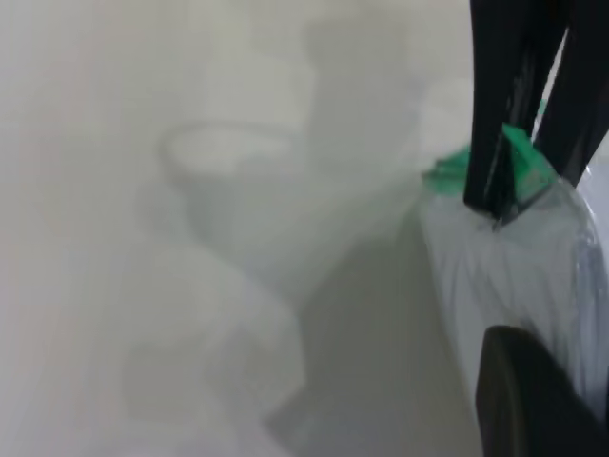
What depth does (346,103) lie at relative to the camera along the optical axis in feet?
1.107

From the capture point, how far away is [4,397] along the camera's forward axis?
22.7cm

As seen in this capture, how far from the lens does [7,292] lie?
0.249 m

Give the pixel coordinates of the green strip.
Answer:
[520,161]

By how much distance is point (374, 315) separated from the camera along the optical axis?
0.267m
